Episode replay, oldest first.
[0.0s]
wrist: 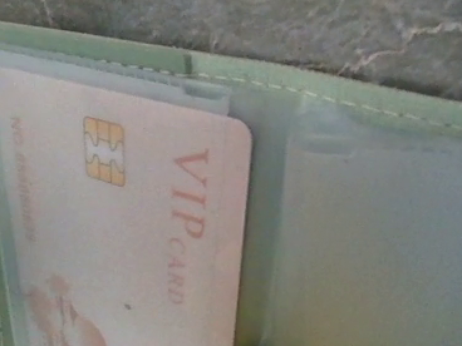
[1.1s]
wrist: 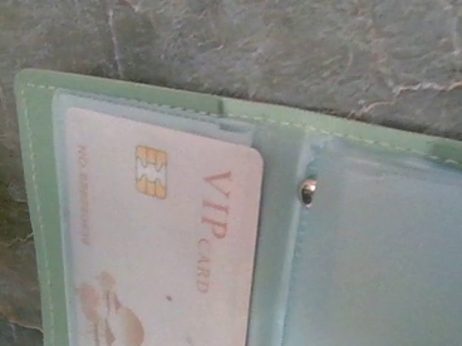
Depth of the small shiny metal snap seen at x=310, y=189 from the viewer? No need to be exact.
101 mm

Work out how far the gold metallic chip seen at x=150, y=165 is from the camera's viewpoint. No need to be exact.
122 mm

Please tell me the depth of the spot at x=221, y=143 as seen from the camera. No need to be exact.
110 mm

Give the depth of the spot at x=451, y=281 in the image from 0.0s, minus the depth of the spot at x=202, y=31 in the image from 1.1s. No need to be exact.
-39 mm

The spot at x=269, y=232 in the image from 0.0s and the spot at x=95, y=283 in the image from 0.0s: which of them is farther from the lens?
the spot at x=95, y=283 in the image from 0.0s

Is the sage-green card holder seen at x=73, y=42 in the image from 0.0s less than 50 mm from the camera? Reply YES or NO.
NO

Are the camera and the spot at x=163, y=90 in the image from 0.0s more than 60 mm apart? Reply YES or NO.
YES

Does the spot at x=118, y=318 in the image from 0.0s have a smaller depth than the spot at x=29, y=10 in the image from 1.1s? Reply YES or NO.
YES

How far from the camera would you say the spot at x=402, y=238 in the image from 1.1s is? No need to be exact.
93 mm

